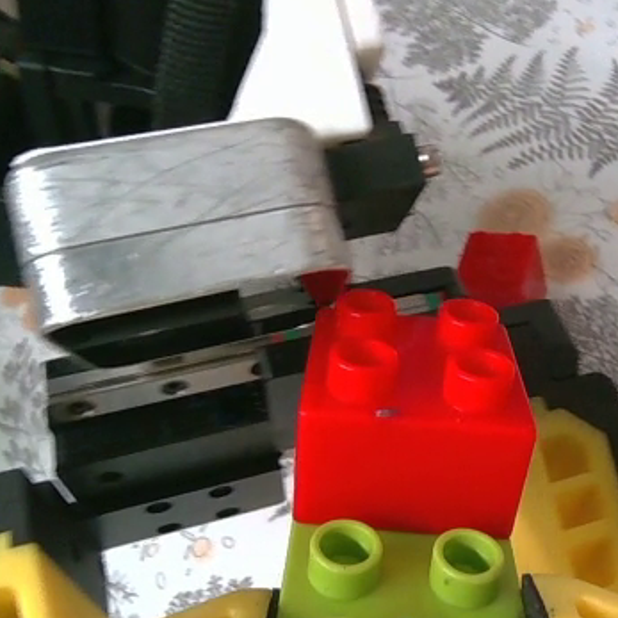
For the red lego brick at x=415, y=435, the width is 3.0 centimetres.
